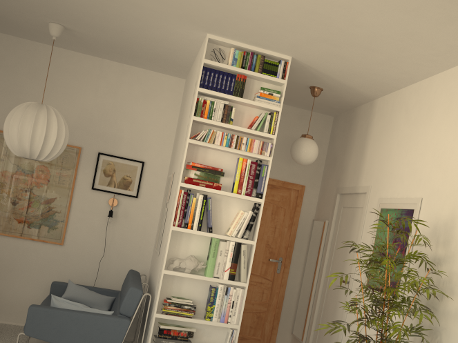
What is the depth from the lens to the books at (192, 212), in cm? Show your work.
Opposite edges: (195, 197), (189, 229)
Real size parallel to the image plane ≈ 27.1 cm
Size in pixels = √((195 − 189)² + (229 − 197)²) = 33 px
Focal length ≈ 610 px
Depth = focal length × real size / size in pixels = 610 × 27.1 / 33 = 500.9 cm
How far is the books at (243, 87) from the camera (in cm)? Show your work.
Opposite edges: (245, 75), (241, 97)
Real size parallel to the image plane ≈ 18.8 cm
Size in pixels = √((245 − 241)² + (97 − 75)²) = 22 px
Depth = focal length × real size / size in pixels = 610 × 18.8 / 22 = 521.3 cm
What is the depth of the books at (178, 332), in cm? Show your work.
Opposite edges: (158, 330), (194, 332)
Real size parallel to the image plane ≈ 29.7 cm
Size in pixels = √((194 − 158)² + (332 − 330)²) = 36 px
Depth = focal length × real size / size in pixels = 610 × 29.7 / 36 = 503.2 cm
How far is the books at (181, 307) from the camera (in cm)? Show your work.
Opposite edges: (162, 303), (196, 308)
Real size parallel to the image plane ≈ 28.1 cm
Size in pixels = √((196 − 162)² + (308 − 303)²) = 34 px
Depth = focal length × real size / size in pixels = 610 × 28.1 / 34 = 504.1 cm
